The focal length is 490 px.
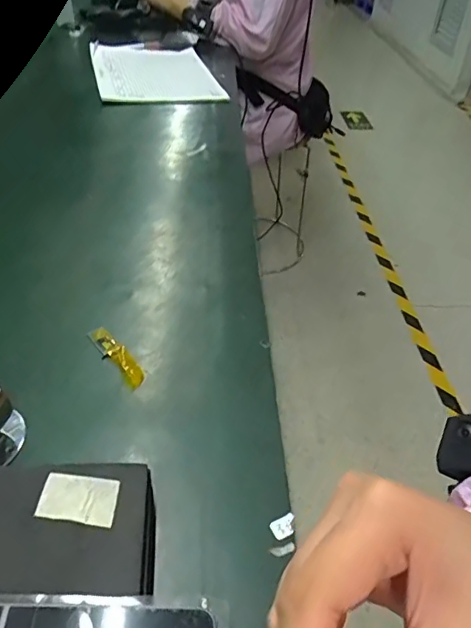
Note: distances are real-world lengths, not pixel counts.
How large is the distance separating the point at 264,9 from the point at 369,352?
898 mm

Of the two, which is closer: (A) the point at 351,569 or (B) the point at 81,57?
(A) the point at 351,569

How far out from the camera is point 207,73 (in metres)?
0.859

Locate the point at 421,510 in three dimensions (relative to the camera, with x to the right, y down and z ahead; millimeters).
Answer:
(65, 69, 170)

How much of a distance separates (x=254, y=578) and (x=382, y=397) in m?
1.090

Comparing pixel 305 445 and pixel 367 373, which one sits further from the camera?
pixel 367 373

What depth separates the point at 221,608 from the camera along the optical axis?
0.237 m

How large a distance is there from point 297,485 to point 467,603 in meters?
0.961

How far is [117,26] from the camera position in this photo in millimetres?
1105

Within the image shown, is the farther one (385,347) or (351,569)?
(385,347)

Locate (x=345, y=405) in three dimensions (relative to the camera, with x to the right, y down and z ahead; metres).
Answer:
(0.279, 0.232, 1.227)

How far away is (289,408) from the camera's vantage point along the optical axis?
1221 mm

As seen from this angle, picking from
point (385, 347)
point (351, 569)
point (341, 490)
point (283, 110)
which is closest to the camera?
point (351, 569)

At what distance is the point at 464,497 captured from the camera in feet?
0.794

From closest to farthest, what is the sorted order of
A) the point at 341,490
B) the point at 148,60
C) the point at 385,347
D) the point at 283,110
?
the point at 341,490, the point at 148,60, the point at 283,110, the point at 385,347

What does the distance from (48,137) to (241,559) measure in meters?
1.141

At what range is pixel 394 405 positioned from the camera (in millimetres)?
1240

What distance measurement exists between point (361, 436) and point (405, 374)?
24.9 cm

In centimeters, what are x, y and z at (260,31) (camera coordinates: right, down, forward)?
(5.3, -58.4, 100.4)

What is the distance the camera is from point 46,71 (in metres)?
1.084

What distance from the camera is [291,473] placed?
111.1 centimetres

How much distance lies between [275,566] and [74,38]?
115.4cm

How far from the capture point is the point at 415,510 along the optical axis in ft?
0.554
